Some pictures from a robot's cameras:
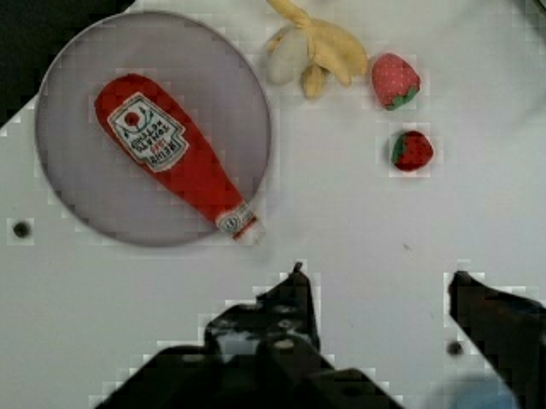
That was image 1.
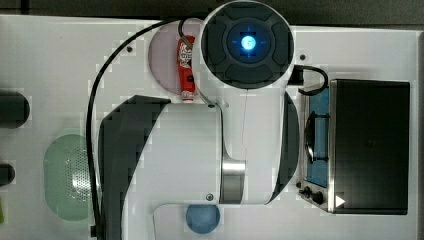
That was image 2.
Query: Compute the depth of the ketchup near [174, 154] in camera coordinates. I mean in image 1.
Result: About 496 mm.
